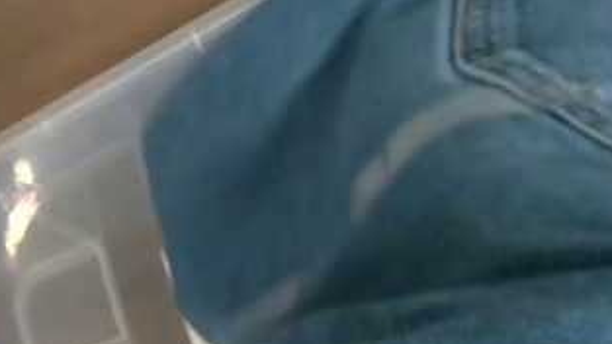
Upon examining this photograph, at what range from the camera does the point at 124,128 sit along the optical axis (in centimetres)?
29.7

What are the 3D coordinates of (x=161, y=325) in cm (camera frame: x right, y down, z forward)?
(-9.0, 9.6, 38.2)

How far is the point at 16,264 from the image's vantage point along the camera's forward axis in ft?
1.275

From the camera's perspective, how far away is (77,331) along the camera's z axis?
395 mm

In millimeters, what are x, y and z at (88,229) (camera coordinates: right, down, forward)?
(-136, 36, 382)

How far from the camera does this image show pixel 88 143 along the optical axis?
0.298 m

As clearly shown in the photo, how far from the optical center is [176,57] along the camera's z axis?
0.272 meters

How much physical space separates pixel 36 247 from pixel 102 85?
0.153m

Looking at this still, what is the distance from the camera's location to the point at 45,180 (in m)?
0.313

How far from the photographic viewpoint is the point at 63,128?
0.283m

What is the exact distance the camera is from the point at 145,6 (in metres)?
0.451

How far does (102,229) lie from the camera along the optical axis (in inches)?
15.31

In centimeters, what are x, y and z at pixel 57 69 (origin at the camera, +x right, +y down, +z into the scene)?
(-18.5, -7.7, 45.9)
